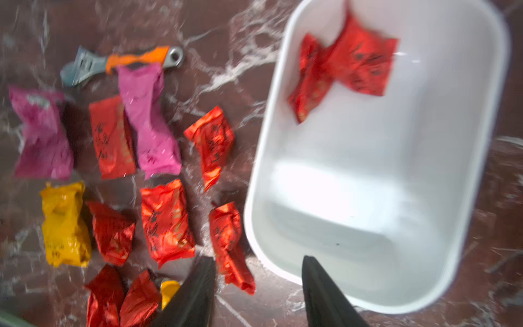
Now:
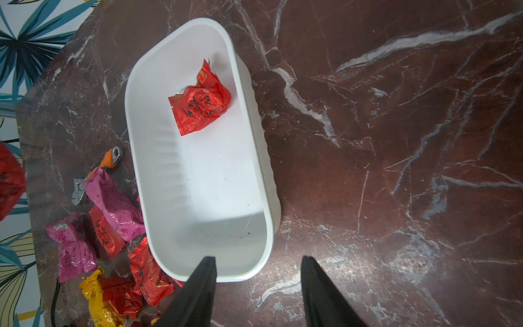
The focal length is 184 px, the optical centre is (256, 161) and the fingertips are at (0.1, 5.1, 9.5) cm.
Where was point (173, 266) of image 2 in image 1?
[260, 243]
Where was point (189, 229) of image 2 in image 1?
[263, 205]
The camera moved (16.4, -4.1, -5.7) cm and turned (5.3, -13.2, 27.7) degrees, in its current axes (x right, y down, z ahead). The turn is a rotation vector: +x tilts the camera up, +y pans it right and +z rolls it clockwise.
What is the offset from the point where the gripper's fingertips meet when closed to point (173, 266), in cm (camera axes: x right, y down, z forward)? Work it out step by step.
In image 1: (260, 243)
Lens distortion: small
With the camera's turn undone = (260, 243) rotated by (-5.3, 13.2, -27.7) degrees = (350, 246)
Parallax in x = 350 - 173 = 177 px
Pixels from centre = 350 - 256 = 94 px
Depth = (focal length * move right - pixels from centre * move ahead) / parallax = (184 * 16.4 - 94 * (-5.7)) / 177 = (3017.6 - (-535.8)) / 177 = 3553.4 / 177 = 20.1 cm
Right of the camera ≈ -9.2 cm
Down from the camera ≈ 10.7 cm
From the fingertips = (right, down, depth) - fingertips = (-9.2, 10.7, 20.1) - (0.1, 5.1, 9.5) = (-9.3, 5.6, 10.6) cm
Would the fingertips close on that exact spot? no
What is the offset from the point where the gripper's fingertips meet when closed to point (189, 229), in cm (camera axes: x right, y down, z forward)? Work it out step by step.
In image 1: (263, 205)
Lens distortion: small
With the camera's turn undone = (263, 205) rotated by (-5.3, 13.2, -27.7) degrees = (332, 206)
Parallax in x = 332 - 189 = 143 px
Pixels from centre = 332 - 256 = 76 px
Depth = (focal length * move right - pixels from centre * move ahead) / parallax = (184 * 16.4 - 76 * (-5.7)) / 143 = (3017.6 - (-433.2)) / 143 = 3450.8 / 143 = 24.1 cm
Right of the camera ≈ -8.9 cm
Down from the camera ≈ 8.3 cm
From the fingertips = (right, down, depth) - fingertips = (-8.9, 8.3, 24.1) - (0.1, 5.1, 9.5) = (-9.0, 3.2, 14.6) cm
Would the fingertips close on that exact spot? no
